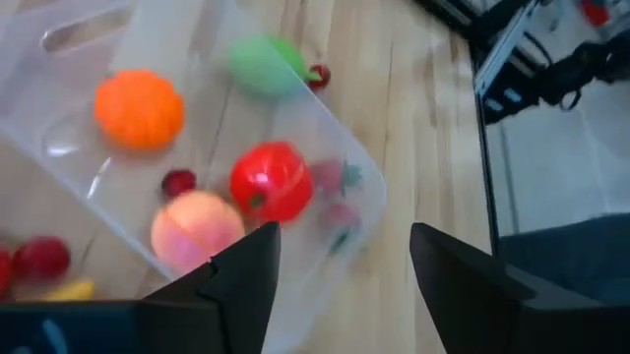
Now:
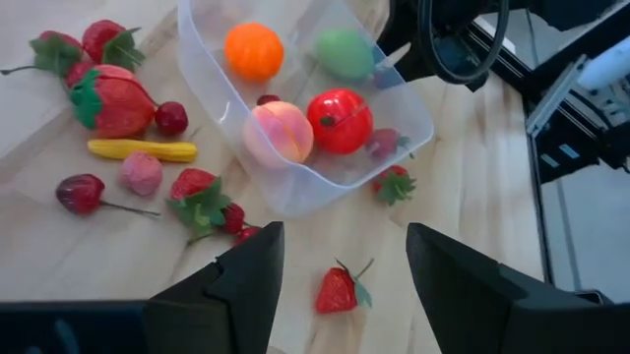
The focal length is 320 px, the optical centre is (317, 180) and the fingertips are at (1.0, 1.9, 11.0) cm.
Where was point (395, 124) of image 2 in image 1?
[337, 152]
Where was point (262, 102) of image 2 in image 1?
[168, 195]
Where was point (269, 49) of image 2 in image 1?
[162, 114]
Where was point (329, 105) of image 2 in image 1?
[257, 183]
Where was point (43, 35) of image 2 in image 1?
out of view
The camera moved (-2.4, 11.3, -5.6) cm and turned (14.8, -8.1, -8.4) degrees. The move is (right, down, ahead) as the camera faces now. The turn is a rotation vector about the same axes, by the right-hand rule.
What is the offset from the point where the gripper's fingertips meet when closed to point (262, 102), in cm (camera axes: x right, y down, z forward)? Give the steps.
Same point in image 1: (168, 195)
Lens distortion: small
With the camera's turn undone = (168, 195) rotated by (-14.8, 8.1, 8.4) degrees = (209, 259)
Parallax in y = 259 - 102 = 157 px
Pixels from centre = 259 - 180 = 79 px
Depth = (focal length * move down - pixels from centre * move ahead) / parallax = (320 * 11.3 - 79 * (-5.6)) / 157 = (3616 - (-442.4)) / 157 = 4058.4 / 157 = 25.8 cm
Right of the camera = (x - centre x) * depth / focal length = (262 - 317) * 25.8 / 320 = -4.4 cm
Down from the camera = (y - centre y) * depth / focal length = (102 - 180) * 25.8 / 320 = -6.3 cm
From the fingertips = (right, down, depth) - fingertips = (-4.4, -6.3, 25.8) - (1.0, 1.9, 11.0) = (-5.4, -8.2, 14.8) cm
Between the fingers? no
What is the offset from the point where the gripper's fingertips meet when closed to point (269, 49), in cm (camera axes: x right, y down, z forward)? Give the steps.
Same point in image 1: (162, 114)
Lens distortion: small
With the camera's turn undone = (162, 114) rotated by (-14.8, 8.1, 8.4) degrees = (222, 182)
Parallax in y = 182 - 49 = 133 px
Pixels from centre = 182 - 180 = 2 px
Depth = (focal length * move down - pixels from centre * move ahead) / parallax = (320 * 11.3 - 2 * (-5.6)) / 133 = (3616 - (-11.2)) / 133 = 3627.2 / 133 = 27.3 cm
Right of the camera = (x - centre x) * depth / focal length = (269 - 317) * 27.3 / 320 = -4.1 cm
Down from the camera = (y - centre y) * depth / focal length = (49 - 180) * 27.3 / 320 = -11.2 cm
From the fingertips = (right, down, depth) - fingertips = (-4.1, -11.2, 27.3) - (1.0, 1.9, 11.0) = (-5.1, -13.1, 16.3) cm
Between the fingers? no
